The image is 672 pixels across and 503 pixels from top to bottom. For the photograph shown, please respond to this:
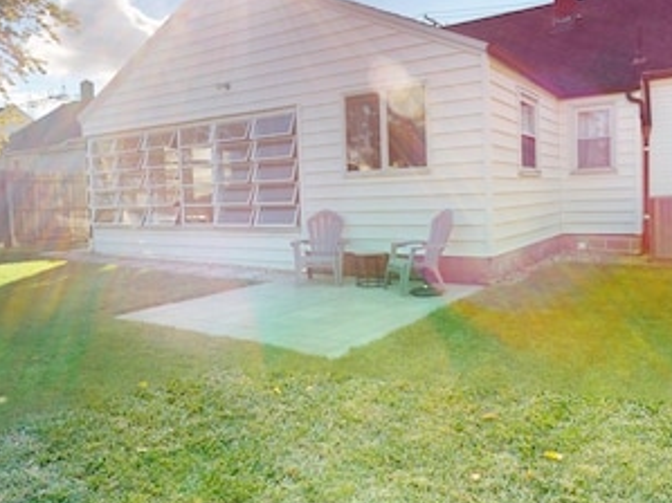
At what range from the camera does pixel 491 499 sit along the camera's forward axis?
236 centimetres

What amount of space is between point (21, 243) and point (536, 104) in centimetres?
1411

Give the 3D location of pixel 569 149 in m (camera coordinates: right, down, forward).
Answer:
(4.57, -2.00, 10.11)

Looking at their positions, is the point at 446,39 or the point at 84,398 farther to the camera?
the point at 446,39

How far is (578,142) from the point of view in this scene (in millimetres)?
10091

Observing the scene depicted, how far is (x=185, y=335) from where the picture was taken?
546 centimetres

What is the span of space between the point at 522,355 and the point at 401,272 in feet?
10.3

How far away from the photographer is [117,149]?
1190 cm

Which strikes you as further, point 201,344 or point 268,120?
point 268,120

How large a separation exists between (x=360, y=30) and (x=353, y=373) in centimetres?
537

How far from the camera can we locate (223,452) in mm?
2987

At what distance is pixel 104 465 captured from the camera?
2.93 meters

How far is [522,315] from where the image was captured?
18.1 feet

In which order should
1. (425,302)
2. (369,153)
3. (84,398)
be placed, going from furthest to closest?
(369,153) → (425,302) → (84,398)

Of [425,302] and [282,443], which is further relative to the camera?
[425,302]

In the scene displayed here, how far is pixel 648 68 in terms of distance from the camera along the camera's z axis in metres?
9.19

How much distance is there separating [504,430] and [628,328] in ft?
8.28

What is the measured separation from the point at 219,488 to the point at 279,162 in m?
7.03

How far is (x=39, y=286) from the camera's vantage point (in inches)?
345

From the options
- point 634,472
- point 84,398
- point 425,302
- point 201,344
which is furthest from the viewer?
point 425,302

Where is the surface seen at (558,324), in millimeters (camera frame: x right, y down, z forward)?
(2145, 686, 5077)

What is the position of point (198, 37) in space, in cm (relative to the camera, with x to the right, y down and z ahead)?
(-234, -379, 972)

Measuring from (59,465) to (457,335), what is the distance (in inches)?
125
